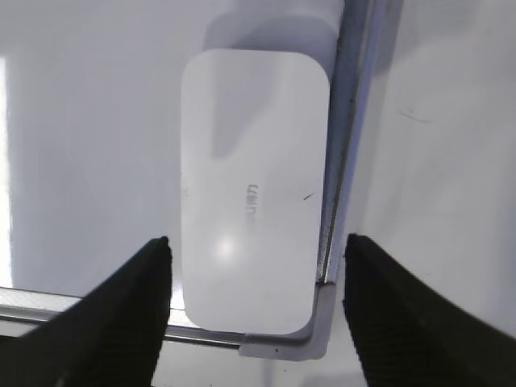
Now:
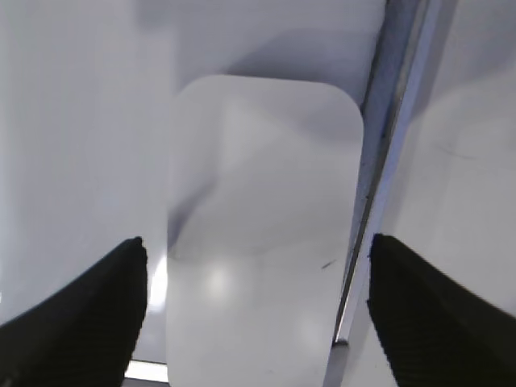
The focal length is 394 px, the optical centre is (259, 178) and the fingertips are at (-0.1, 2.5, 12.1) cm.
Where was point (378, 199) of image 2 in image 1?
[350, 157]
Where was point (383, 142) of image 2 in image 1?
[351, 106]
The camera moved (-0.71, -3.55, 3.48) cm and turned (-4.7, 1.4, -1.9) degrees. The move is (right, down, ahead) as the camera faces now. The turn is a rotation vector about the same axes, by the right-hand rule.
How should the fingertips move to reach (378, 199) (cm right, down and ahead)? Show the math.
In image 1: (350, 157)
Lens distortion: small
With the camera's turn undone = (350, 157) rotated by (4.7, -1.4, 1.9) degrees = (342, 127)
Disparity in y = 127 − 199 = -72 px
Pixels from centre = 127 − 178 = -51 px
Depth = (focal length × move down − pixels from centre × move ahead) / disparity = (394 × (-3.55) − (-51) × 3.48) / (-72) = (-1398.7 − (-177.48)) / (-72) = -1221.22 / (-72) = 17.0 cm
Right of the camera = (x − centre x) × depth / focal length = (378 − 259) × 17.0 / 394 = 5.1 cm
Down from the camera = (y − centre y) × depth / focal length = (199 − 178) × 17.0 / 394 = 0.9 cm
From the fingertips = (right, down, depth) − fingertips = (5.1, 0.9, 17.0) − (-0.1, 2.5, 12.1) = (5.2, -1.6, 4.9) cm
Between the fingers? no
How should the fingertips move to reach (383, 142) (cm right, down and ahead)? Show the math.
In image 1: (351, 106)
Lens distortion: small
With the camera's turn undone = (351, 106) rotated by (4.7, -1.4, 1.9) degrees = (345, 76)
Disparity in y = 76 − 142 = -66 px
Pixels from centre = 76 − 178 = -102 px
Depth = (focal length × move down − pixels from centre × move ahead) / disparity = (394 × (-3.55) − (-102) × 3.48) / (-66) = (-1398.7 − (-354.96)) / (-66) = -1043.74 / (-66) = 15.8 cm
Right of the camera = (x − centre x) × depth / focal length = (383 − 259) × 15.8 / 394 = 5.0 cm
Down from the camera = (y − centre y) × depth / focal length = (142 − 178) × 15.8 / 394 = -1.4 cm
From the fingertips = (right, down, depth) − fingertips = (5.0, -1.4, 15.8) − (-0.1, 2.5, 12.1) = (5.1, -3.9, 3.7) cm
Between the fingers? no
